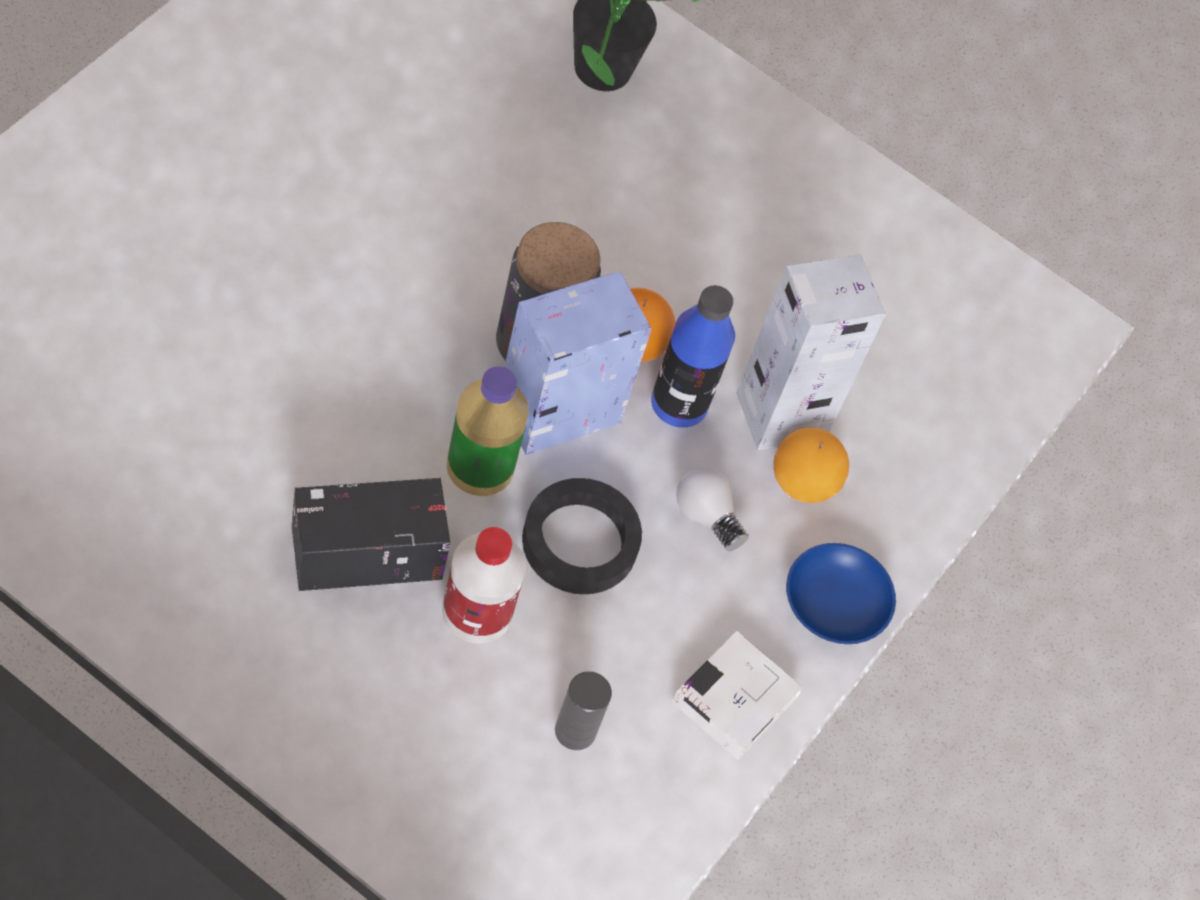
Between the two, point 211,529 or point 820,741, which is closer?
point 211,529

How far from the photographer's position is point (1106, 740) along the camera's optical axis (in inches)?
120.03

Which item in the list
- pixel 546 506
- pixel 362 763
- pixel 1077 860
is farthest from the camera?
pixel 1077 860

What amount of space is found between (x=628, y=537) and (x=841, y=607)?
205 millimetres

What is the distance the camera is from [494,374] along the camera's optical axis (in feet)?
6.39

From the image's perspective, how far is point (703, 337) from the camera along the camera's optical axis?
201.1 centimetres

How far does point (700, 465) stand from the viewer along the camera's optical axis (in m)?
2.11

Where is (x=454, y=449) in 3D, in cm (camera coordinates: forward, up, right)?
(202.2, 0.0, -13.0)

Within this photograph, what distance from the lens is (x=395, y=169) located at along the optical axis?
2226mm

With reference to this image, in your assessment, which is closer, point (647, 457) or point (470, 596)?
point (470, 596)

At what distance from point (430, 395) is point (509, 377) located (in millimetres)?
173

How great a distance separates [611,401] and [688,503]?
0.388ft

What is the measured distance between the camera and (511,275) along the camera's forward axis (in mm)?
2038

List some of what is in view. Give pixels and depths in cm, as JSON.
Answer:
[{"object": "bowl", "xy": [841, 593], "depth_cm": 206.2}]

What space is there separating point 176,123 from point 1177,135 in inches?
76.53

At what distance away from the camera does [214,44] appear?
2269 millimetres

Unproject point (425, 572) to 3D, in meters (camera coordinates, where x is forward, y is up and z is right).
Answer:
(1.990, -0.108, -0.154)

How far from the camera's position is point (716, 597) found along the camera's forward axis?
80.49 inches
